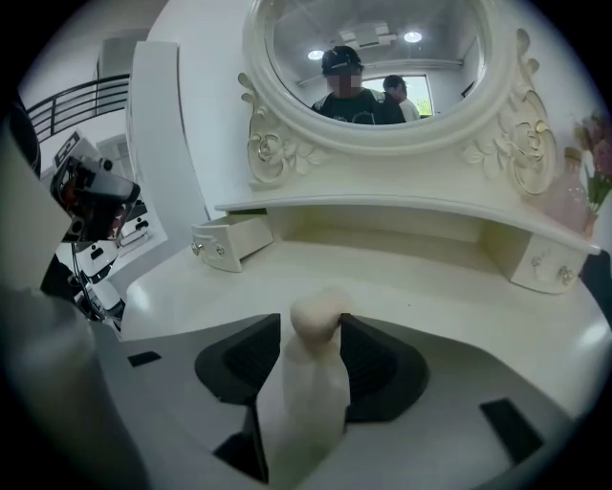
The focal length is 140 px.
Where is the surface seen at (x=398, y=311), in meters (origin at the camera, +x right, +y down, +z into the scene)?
(0.089, 0.065, 0.119)

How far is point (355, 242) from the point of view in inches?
9.59

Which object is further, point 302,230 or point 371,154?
point 302,230

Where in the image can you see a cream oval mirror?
(381,72)

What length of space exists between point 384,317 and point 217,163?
0.691 metres

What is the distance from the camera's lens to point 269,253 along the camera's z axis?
0.257 meters

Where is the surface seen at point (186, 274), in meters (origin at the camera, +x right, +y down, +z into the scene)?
(-0.234, 0.058, 0.234)

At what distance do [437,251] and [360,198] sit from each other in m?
0.156

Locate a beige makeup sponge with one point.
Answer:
(318, 310)

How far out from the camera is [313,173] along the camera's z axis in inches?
11.13

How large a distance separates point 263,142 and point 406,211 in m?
0.332

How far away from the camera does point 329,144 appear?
8.94 inches

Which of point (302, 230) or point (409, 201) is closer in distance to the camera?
point (409, 201)

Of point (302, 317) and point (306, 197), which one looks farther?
point (306, 197)

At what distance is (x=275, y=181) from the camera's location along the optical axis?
1.096 feet

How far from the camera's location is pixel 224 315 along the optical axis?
14.4cm

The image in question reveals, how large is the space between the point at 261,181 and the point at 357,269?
323mm

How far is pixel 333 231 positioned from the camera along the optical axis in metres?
0.295

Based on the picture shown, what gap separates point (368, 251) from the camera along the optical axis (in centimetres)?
21.5
